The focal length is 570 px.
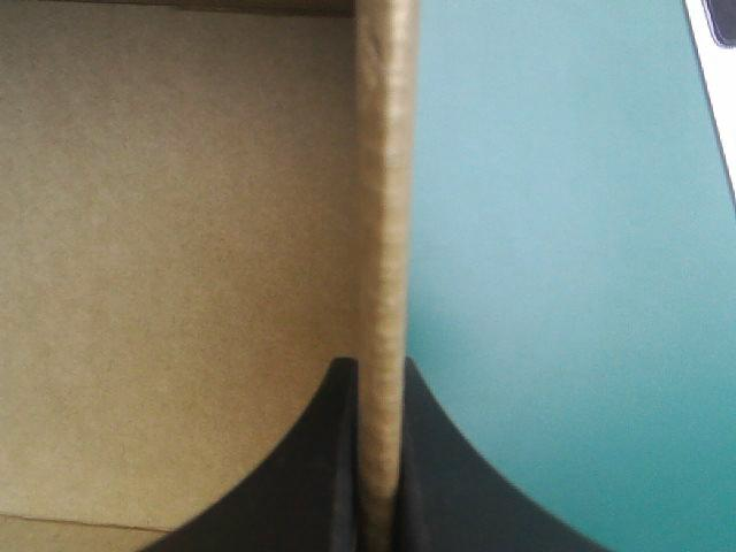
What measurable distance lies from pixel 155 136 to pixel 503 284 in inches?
6.00

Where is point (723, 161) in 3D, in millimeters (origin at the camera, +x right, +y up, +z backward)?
(156, 38, -250)

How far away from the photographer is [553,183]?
247mm

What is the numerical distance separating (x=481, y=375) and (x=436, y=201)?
0.252ft

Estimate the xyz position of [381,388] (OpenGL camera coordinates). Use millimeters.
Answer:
(2, -18, -72)

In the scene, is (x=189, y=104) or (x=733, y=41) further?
(x=733, y=41)

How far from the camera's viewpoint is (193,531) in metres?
0.06

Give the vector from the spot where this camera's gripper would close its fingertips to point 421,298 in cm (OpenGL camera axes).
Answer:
(2.2, 1.1, -12.1)

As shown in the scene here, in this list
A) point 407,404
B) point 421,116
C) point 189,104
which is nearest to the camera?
point 407,404

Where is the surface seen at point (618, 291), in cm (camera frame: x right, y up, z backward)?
(10.8, -1.8, -24.6)

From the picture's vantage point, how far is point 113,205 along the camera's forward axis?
168mm

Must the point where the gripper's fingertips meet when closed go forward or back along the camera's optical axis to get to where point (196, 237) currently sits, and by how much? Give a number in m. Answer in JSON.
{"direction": "forward", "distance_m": 0.046}

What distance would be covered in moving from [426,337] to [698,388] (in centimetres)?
11.9

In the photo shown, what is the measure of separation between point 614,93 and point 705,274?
0.09 metres

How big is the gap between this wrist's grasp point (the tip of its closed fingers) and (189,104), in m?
0.10

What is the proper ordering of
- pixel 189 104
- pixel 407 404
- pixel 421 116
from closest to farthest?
pixel 407 404
pixel 189 104
pixel 421 116

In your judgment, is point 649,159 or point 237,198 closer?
point 237,198

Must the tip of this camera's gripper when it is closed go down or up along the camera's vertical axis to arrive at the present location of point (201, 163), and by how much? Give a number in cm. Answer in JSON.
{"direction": "up", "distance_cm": 5.6}

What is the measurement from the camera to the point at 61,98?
0.528 feet

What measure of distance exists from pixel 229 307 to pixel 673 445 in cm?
19.8

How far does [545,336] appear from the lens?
245 mm

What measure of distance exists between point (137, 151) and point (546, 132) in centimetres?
16.8

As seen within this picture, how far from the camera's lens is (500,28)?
0.25 metres

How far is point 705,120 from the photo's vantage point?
0.818 feet

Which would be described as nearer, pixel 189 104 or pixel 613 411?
pixel 189 104

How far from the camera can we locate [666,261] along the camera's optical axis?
247 millimetres

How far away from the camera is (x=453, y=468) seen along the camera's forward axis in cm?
7.8
